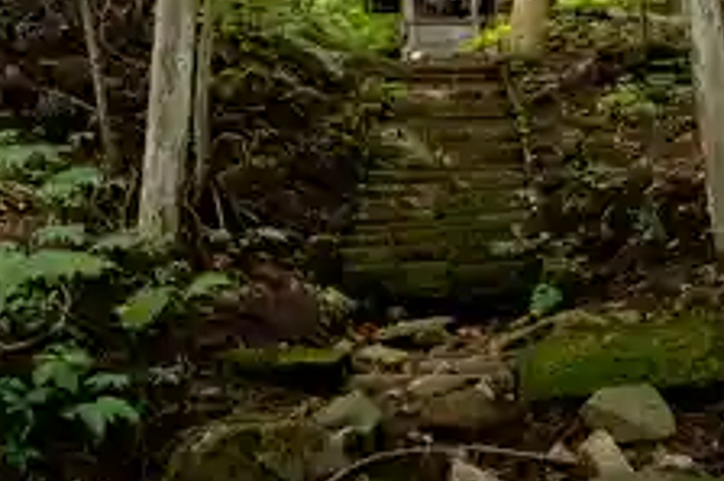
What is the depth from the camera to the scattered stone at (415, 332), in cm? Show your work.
Opposite edges: (376, 331), (449, 330)
Real size parallel to the image plane ≈ 36.4 cm
Size in the image = √((449 − 376)² + (331 − 330)²) = 73 px
Focal length ≈ 990 px
Distance = focal length × real size / size in the image = 990 × 36.4 / 73 = 493.6 cm
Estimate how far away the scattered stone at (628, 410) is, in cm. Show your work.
Opposite edges: (583, 419), (671, 409)
Real size parallel to the image plane ≈ 30.9 cm
Size in the image = √((671 − 583)² + (419 − 409)²) = 89 px
Distance = focal length × real size / size in the image = 990 × 30.9 / 89 = 343.7 cm
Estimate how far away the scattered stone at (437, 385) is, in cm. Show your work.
Opposite edges: (407, 392), (468, 377)
Real size parallel to the image plane ≈ 25.4 cm
Size in the image = √((468 − 407)² + (392 − 377)²) = 63 px
Distance = focal length × real size / size in the image = 990 × 25.4 / 63 = 399.1 cm
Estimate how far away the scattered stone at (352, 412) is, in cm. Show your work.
Opposite edges: (316, 410), (382, 419)
Real size parallel to the image plane ≈ 24.0 cm
Size in the image = √((382 − 316)² + (419 − 410)²) = 67 px
Distance = focal length × real size / size in the image = 990 × 24.0 / 67 = 354.6 cm
